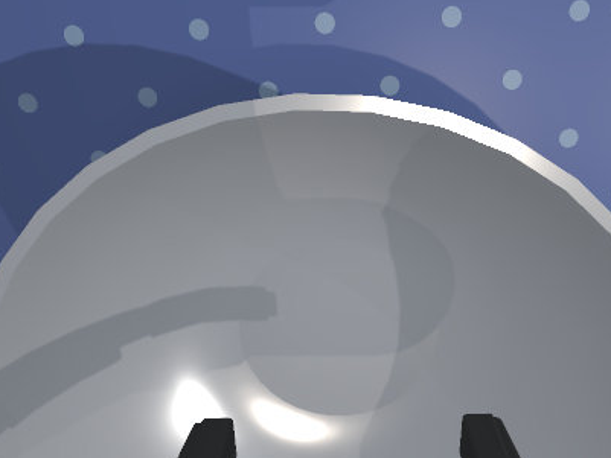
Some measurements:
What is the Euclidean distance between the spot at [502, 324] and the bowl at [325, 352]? ~6.0 centimeters
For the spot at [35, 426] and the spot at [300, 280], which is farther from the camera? The spot at [300, 280] is further.
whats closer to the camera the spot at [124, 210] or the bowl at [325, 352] The spot at [124, 210], I think.
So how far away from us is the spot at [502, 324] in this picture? Somewhere near 16.4 centimeters.
